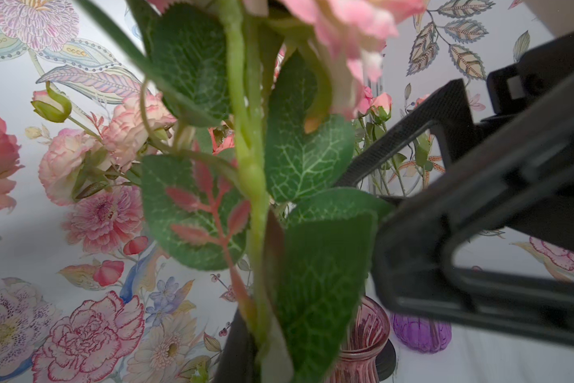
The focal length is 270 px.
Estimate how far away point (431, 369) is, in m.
0.474
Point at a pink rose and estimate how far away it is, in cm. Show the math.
Position in the image: (92, 338)
Endpoints: (66, 316), (110, 373)
Span in pixels = sqrt((110 - 66)^2 + (373 - 316)^2) = 72 px
Physical span: about 12.0 cm
Distance = focal length * physical span / span in pixels = 270 * 12.0 / 72 = 45.0 cm
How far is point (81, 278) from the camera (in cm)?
41.9
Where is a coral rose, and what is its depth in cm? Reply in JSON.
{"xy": [73, 142], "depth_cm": 26.4}
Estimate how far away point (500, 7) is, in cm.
54.3
